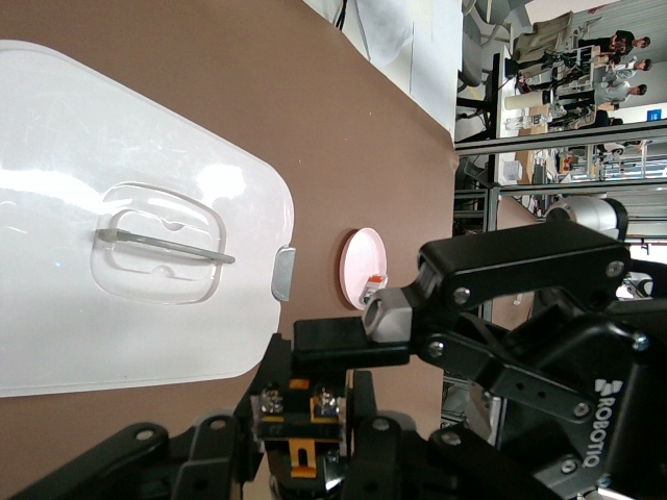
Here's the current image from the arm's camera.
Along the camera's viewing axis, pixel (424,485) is 4 inches out.
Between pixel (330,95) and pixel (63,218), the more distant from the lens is pixel (330,95).
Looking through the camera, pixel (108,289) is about 12 inches away.
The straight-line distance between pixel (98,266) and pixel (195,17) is 16 inches.
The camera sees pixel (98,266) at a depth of 12 inches.
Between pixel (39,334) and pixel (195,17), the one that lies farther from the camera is pixel (195,17).
